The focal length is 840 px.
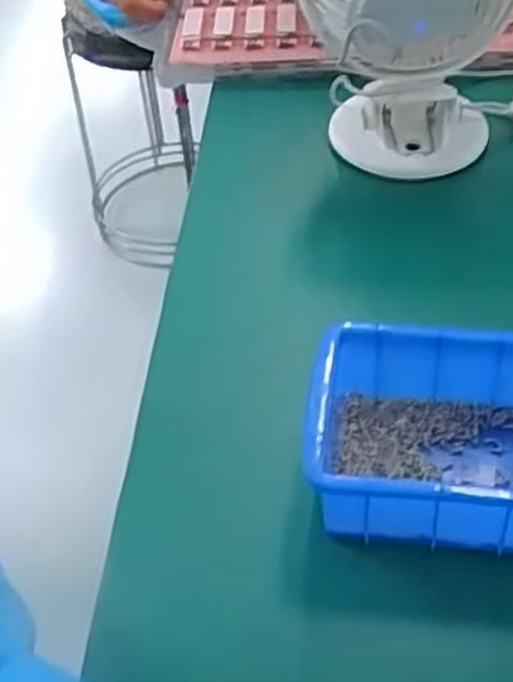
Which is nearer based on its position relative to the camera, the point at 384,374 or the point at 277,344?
the point at 384,374

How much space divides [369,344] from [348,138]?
9.62 inches

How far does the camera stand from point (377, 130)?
592mm

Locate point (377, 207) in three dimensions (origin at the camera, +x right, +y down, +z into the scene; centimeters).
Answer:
(8.5, -9.4, 58.0)

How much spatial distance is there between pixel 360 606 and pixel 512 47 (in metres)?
0.490

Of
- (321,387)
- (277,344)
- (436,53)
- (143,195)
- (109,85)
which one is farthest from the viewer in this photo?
(143,195)

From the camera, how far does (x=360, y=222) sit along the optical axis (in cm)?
58.7

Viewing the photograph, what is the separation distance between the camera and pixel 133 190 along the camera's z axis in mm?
2032

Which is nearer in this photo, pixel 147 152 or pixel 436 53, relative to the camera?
pixel 436 53

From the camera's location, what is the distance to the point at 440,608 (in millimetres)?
387

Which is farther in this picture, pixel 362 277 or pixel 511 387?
pixel 362 277

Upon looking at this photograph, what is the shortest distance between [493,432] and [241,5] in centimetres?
50.1

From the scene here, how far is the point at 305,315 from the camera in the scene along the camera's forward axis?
2.101ft

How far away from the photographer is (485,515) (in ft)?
1.186

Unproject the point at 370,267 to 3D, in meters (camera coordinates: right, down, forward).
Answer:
(0.083, -0.054, 0.605)

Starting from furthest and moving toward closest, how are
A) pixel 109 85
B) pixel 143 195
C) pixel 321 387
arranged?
pixel 143 195 → pixel 109 85 → pixel 321 387

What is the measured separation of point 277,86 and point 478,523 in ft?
1.444

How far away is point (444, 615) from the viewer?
386mm

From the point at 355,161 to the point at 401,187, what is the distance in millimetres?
48

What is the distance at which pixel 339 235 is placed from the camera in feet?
1.956

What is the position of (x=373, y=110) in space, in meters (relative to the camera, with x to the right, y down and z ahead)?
(0.084, -0.166, 0.589)

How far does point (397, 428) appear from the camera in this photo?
42.9 cm

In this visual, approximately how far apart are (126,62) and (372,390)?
1062 millimetres
